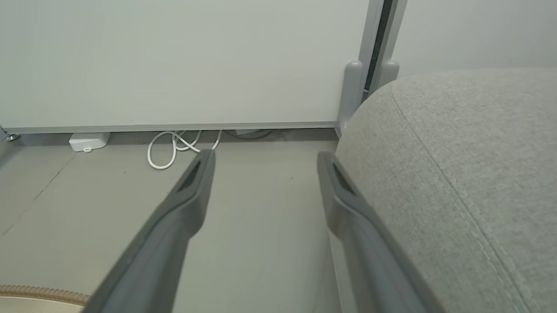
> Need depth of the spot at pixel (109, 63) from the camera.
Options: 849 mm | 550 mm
550 mm
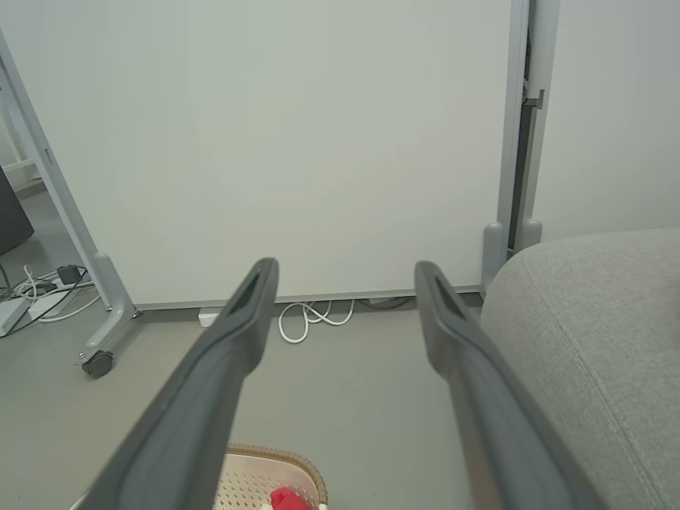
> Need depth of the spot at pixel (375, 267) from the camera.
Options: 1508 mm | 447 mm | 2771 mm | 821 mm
821 mm
